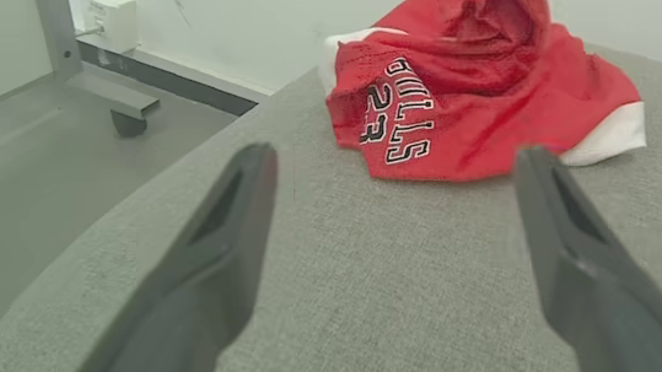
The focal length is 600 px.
<question>Could you estimate how far pixel x=6, y=124 is from the camera, in mm?</question>
<answer>1047 millimeters</answer>
<question>Compute the depth of pixel x=146, y=17 in camera coordinates. (Unit: mm)</question>
<answer>1036 millimeters</answer>
<question>Is pixel x=500, y=104 at less than 400 millimeters from the camera?</question>
<answer>yes</answer>
<question>Please identify which of pixel x=160, y=73 and pixel x=356, y=325 is nearest the camera.</question>
<answer>pixel x=356, y=325</answer>
<question>Guess how far pixel x=295, y=321 is from the lens. (Unit: mm)</question>
<answer>270 millimeters</answer>
<question>Need depth of pixel x=291, y=12 from the camera. (Unit: mm)</question>
<answer>880 millimeters</answer>
<question>Q: distance between pixel x=6, y=124 and pixel x=160, y=73, in mm?</question>
<answer>272 millimeters</answer>
